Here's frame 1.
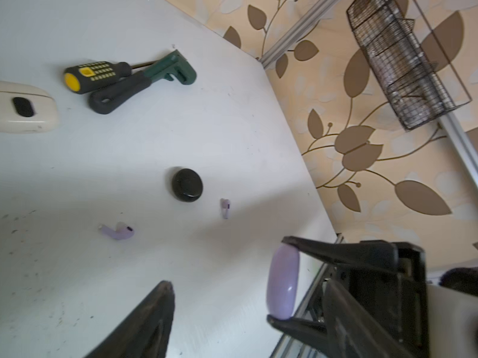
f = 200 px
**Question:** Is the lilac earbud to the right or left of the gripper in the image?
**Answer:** left

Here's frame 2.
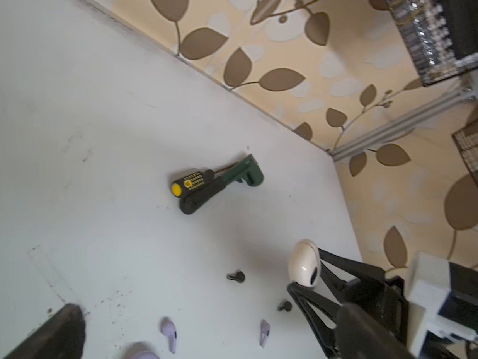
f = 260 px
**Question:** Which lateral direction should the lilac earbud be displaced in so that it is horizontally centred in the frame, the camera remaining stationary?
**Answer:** right

